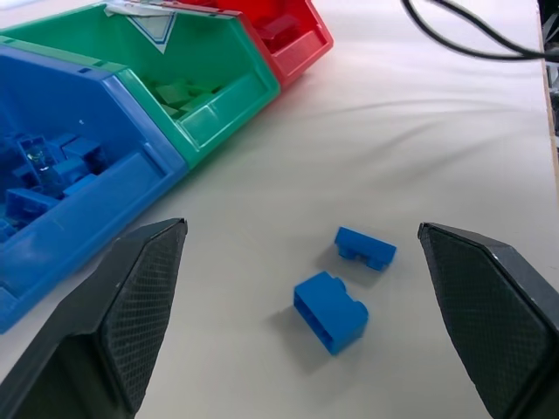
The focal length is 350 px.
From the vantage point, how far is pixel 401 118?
0.293 metres

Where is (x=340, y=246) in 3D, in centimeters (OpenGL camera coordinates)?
(3.3, -1.9, -18.8)

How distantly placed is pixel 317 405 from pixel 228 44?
0.265 m

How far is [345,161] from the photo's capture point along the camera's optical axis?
0.251 meters

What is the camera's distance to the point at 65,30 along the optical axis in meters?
0.276

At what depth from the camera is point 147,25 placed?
30.4 cm

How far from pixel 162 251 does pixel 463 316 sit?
0.236ft

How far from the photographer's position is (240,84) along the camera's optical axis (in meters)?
0.261

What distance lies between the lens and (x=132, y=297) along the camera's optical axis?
65 millimetres

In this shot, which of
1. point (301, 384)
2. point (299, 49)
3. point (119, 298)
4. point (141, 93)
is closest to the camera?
point (119, 298)

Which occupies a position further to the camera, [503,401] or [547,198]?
[547,198]

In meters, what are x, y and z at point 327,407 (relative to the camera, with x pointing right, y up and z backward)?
(0.019, -0.077, -0.134)

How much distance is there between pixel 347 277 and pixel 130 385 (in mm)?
133

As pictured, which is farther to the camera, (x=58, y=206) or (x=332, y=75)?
(x=332, y=75)

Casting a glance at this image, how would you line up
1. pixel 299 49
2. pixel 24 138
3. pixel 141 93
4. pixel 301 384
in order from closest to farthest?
pixel 301 384, pixel 141 93, pixel 24 138, pixel 299 49

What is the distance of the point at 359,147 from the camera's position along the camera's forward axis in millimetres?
264

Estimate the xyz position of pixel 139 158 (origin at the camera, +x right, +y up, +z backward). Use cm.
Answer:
(-7.9, 3.0, -19.4)

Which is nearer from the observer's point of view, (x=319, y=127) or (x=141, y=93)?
(x=141, y=93)

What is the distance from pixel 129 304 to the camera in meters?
0.064

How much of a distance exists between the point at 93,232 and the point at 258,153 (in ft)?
0.443

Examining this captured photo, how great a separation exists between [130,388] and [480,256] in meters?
0.076

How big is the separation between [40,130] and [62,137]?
0.124 ft

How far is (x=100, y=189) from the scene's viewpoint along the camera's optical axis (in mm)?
174
